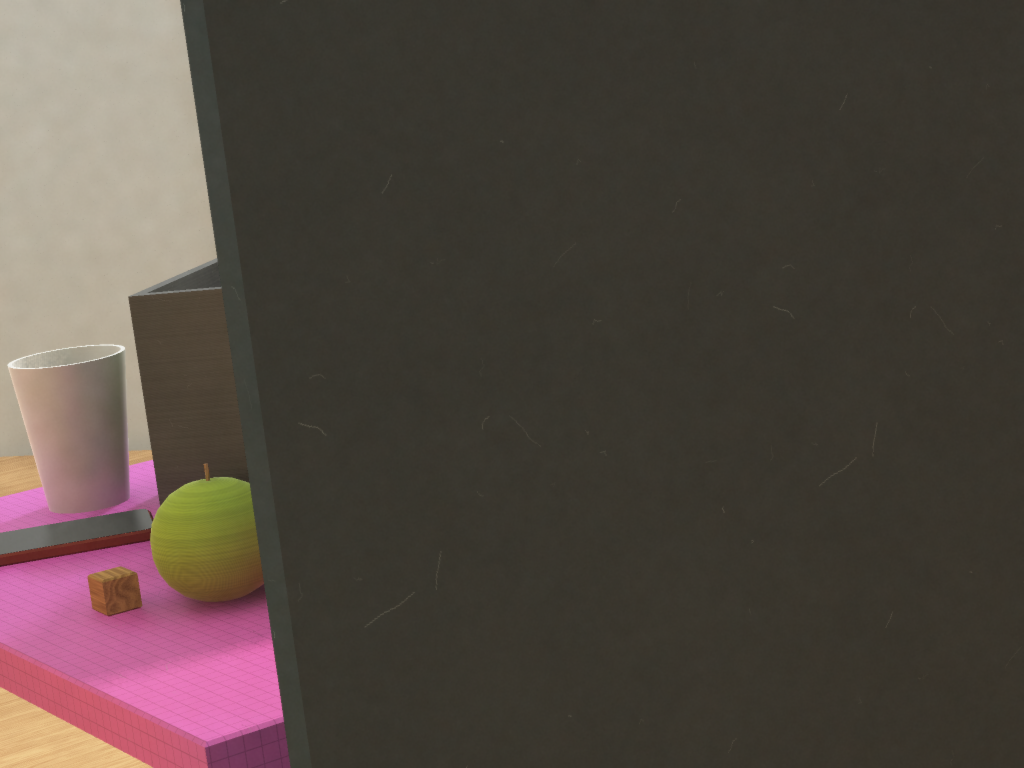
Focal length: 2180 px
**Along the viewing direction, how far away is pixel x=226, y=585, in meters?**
1.27

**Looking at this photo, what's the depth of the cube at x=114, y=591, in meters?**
1.29

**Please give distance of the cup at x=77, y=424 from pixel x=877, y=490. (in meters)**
0.66

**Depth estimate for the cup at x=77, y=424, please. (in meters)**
1.55

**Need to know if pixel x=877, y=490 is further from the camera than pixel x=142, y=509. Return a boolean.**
false

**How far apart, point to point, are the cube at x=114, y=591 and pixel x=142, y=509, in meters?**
0.23

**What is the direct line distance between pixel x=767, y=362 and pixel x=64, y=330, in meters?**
4.70

